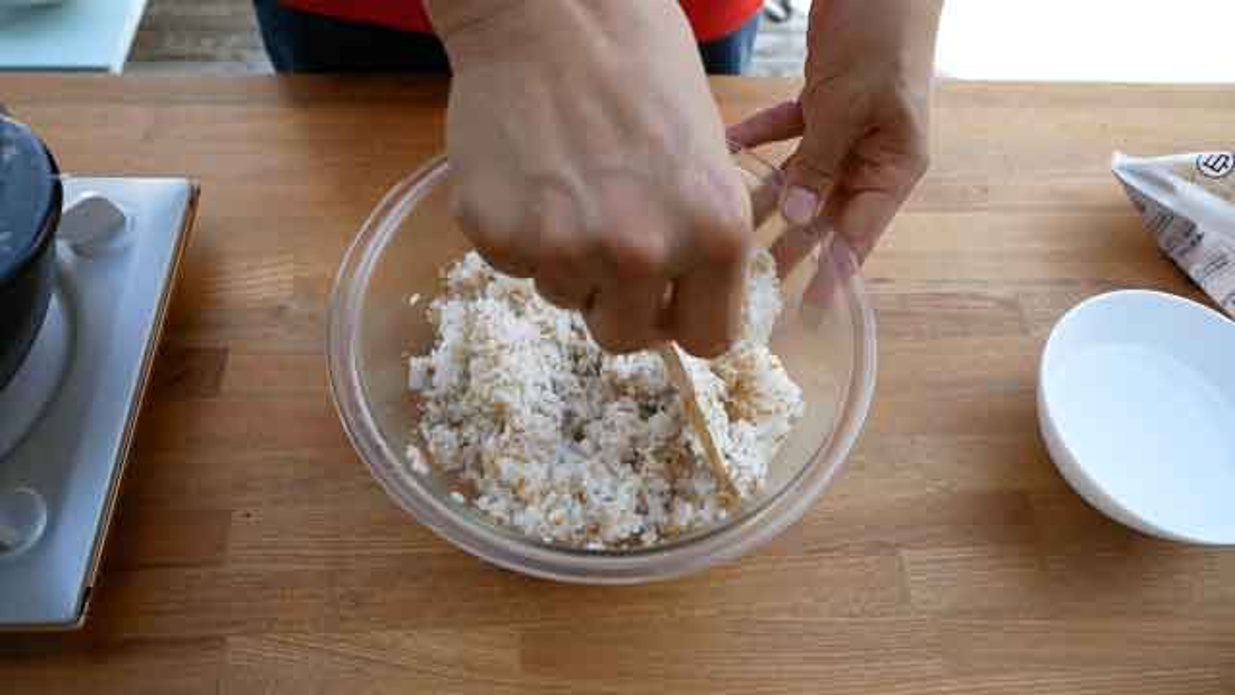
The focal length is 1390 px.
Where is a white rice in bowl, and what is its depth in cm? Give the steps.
Position in the image: (589, 414)
Edge pixels: (411, 390), (786, 437)
Size in the image = √((786 - 411)² + (437 - 390)²) = 378 px
Actual size ≈ 17.2 cm
Depth = focal length · actual size / size in the image = 1390 · 17.2 / 378 = 63.2 cm
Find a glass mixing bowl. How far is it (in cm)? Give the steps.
Position in the image: (406, 329)
Edge pixels: (329, 348), (857, 429)
Size in the image = √((857 - 329)² + (429 - 348)²) = 534 px
Actual size ≈ 24.9 cm
Depth = focal length · actual size / size in the image = 1390 · 24.9 / 534 = 64.8 cm
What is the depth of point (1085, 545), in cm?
64.9
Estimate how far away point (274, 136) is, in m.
0.76
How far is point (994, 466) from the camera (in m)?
0.67
